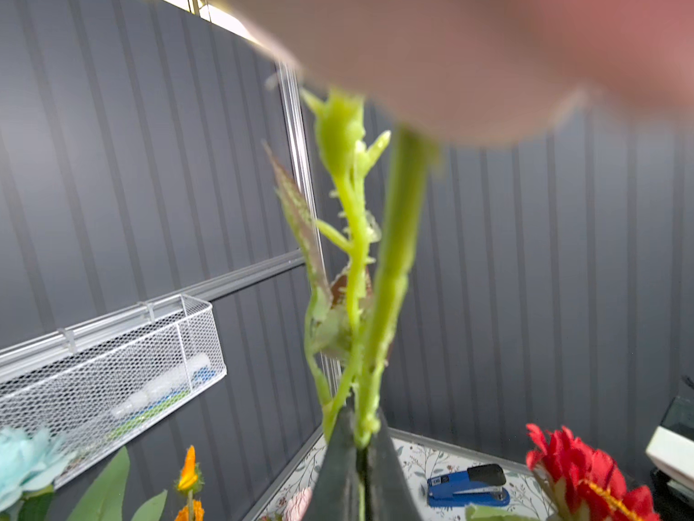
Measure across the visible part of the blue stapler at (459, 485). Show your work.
Real size ≈ 14.0 cm
Opposite edges: (428, 486), (504, 485)
Apparent size = sqrt((504 - 428)^2 + (486 - 485)^2) = 76 px
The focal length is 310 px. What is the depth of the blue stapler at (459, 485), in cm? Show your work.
Depth = focal length * real size / apparent size = 310 * 14.0 / 76 = 57.1 cm
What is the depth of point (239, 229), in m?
0.651
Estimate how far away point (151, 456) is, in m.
0.499
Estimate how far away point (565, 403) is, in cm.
62.7
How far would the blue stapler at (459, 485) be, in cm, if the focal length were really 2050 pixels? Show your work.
Depth = focal length * real size / apparent size = 2050 * 14.0 / 76 = 377.6 cm
